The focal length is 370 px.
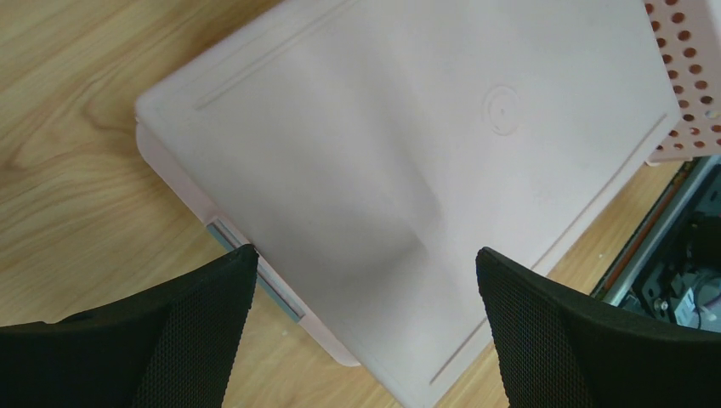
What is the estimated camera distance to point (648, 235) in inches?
15.21

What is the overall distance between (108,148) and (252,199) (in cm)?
10.9

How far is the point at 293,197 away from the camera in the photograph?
0.468ft

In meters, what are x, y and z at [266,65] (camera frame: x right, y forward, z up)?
(-0.037, 0.135, 0.053)

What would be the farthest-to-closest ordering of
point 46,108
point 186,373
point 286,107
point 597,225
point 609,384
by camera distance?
point 597,225
point 46,108
point 286,107
point 186,373
point 609,384

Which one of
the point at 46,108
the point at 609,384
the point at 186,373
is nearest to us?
the point at 609,384

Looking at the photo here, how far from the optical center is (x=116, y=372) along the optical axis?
6.7 cm

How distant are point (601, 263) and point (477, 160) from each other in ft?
0.876

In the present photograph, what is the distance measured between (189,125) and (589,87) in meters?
0.212

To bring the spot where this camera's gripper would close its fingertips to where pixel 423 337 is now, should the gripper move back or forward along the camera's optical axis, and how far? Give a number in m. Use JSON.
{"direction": "forward", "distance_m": 0.021}

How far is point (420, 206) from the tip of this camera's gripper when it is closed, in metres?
0.035

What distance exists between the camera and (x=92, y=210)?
0.188 meters

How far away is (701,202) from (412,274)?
17.04 inches

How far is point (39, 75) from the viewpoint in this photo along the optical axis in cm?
17.5

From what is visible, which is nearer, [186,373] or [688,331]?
[688,331]

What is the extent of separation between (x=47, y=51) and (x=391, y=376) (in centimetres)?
22.5

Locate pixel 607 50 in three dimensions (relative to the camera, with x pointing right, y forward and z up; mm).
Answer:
(142, 214, 93)

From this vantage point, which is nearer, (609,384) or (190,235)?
(609,384)

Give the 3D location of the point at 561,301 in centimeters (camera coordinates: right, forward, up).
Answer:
(4.8, 8.9, -2.3)

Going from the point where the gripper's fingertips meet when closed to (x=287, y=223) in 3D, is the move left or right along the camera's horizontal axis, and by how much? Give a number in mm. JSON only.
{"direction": "left", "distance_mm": 30}

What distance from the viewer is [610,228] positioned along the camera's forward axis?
359mm

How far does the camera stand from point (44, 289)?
0.183m

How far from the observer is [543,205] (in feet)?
0.648

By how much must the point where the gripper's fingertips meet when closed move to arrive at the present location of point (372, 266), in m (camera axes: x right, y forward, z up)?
(0.003, 0.008, -0.007)

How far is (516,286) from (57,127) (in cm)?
21.9

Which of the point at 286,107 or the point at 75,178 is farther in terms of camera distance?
the point at 75,178

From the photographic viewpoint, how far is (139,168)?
7.68 inches
